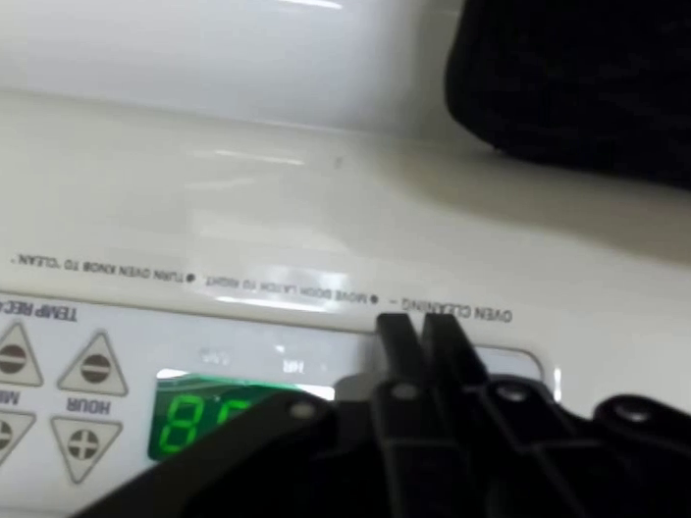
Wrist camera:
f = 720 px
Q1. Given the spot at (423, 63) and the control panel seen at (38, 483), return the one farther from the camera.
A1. The spot at (423, 63).

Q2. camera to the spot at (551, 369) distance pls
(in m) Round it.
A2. 0.19 m.

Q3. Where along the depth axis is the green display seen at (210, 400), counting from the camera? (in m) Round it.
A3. 0.17 m.

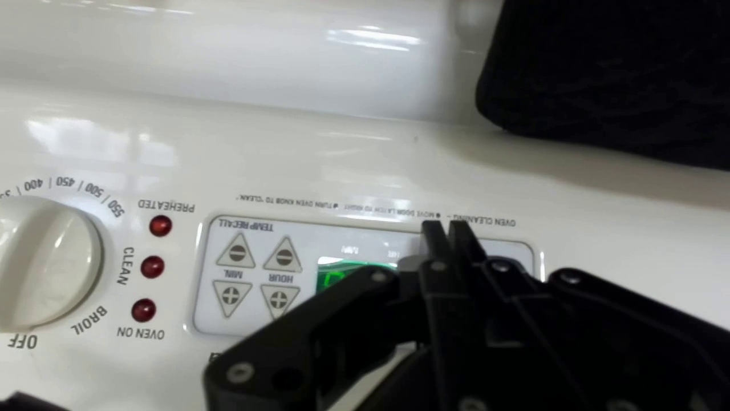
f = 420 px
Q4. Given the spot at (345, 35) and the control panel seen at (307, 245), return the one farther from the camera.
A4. The spot at (345, 35).

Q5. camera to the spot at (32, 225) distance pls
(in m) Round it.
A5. 0.16 m.

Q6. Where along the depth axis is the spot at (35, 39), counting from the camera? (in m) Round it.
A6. 0.28 m.

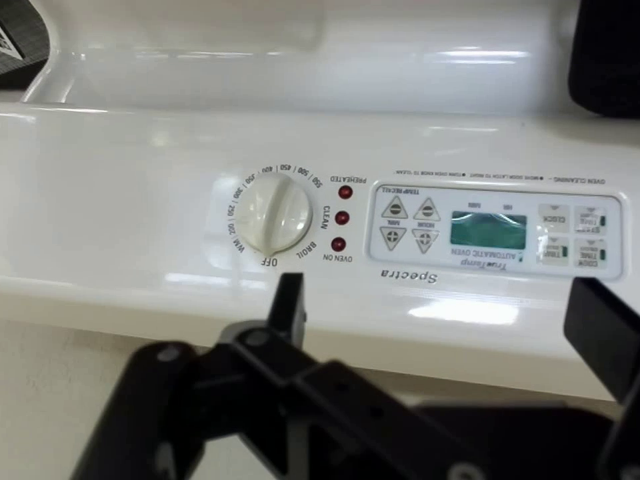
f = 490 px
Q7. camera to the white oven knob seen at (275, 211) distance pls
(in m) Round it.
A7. 0.31 m.

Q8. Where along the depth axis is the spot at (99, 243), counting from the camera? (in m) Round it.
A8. 0.35 m.

